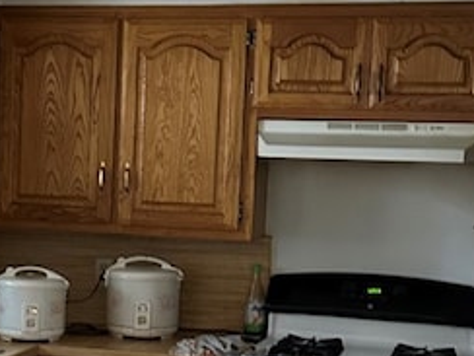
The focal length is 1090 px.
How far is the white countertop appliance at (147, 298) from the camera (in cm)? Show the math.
Edge pixels: (143, 255), (143, 341)
True size ≈ 31.5 cm
Size in pixels = 341 − 255 = 86 px
Distance from the camera = focal length × true size ÷ size in pixels = 1090 × 31.5 ÷ 86 = 399.2 cm
